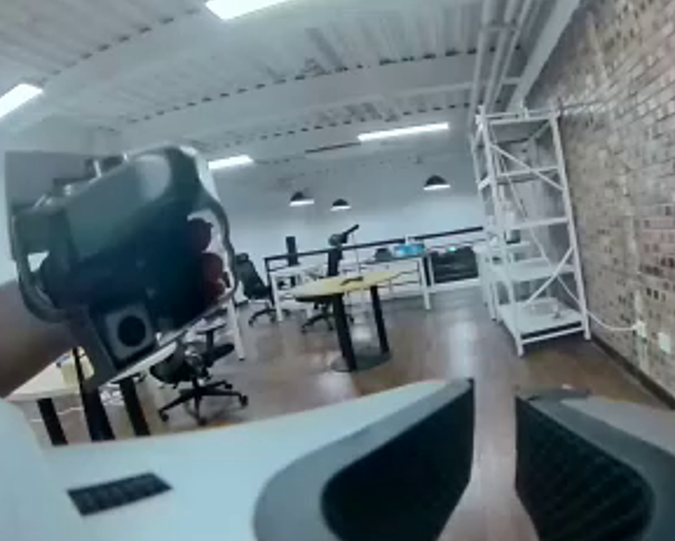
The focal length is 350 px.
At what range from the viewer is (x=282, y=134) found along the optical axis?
4.706 metres

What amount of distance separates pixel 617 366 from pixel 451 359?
4.377ft

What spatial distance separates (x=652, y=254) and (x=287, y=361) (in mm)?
3308

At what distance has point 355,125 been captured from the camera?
14.450 feet

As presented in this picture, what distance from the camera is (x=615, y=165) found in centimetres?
142.3

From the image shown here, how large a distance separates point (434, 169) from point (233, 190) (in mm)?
2868

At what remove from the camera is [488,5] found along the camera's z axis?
5.949 feet

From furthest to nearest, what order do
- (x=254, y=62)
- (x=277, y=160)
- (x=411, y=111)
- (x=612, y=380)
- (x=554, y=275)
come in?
(x=277, y=160) → (x=411, y=111) → (x=254, y=62) → (x=554, y=275) → (x=612, y=380)

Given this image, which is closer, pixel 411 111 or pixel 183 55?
pixel 183 55

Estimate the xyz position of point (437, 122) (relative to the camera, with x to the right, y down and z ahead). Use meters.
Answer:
(1.160, -1.864, 4.088)

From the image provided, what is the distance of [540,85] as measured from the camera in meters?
2.539

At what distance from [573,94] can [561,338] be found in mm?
1966

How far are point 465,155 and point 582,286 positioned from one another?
2588mm

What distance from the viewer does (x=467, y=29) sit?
2.661 meters

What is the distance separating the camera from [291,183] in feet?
16.276

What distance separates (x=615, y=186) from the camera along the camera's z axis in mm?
1470

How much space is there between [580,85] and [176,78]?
383.1cm

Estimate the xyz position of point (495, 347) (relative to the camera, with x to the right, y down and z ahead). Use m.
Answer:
(1.266, 0.695, 2.764)

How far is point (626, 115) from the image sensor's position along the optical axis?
1.183m

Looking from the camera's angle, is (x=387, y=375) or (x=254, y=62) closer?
(x=387, y=375)

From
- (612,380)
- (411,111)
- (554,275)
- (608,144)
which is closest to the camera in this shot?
(608,144)

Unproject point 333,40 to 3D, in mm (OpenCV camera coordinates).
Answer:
(-178, -2080, 2968)

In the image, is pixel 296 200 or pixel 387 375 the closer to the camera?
pixel 387 375
